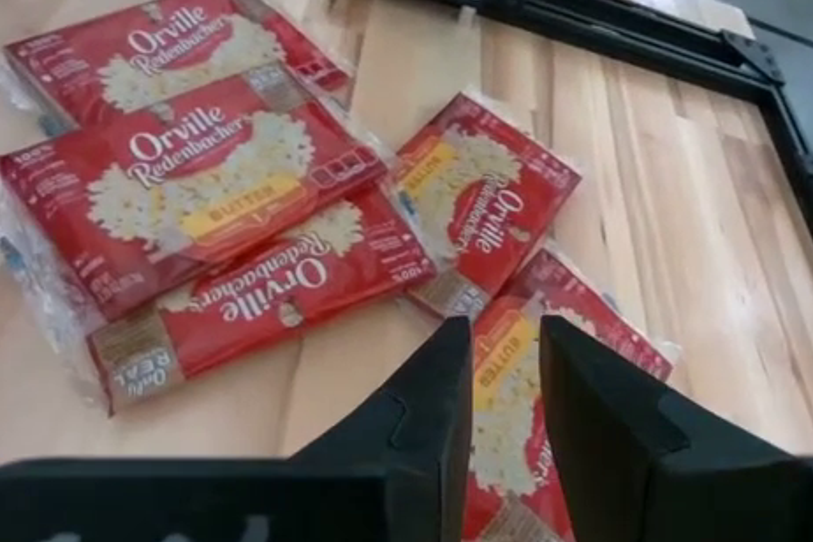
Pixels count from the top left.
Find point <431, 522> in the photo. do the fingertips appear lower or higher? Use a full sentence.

In the photo, the fingertips appear higher than point <431, 522>.

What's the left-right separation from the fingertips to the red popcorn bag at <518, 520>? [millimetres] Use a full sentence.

Taken left-right from the claw, the red popcorn bag at <518, 520> is located 16 millimetres right.

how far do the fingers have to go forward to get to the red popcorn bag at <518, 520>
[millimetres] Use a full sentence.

The axial distance from the jaws to the red popcorn bag at <518, 520> is 96 millimetres.

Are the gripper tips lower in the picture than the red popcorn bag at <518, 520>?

No.

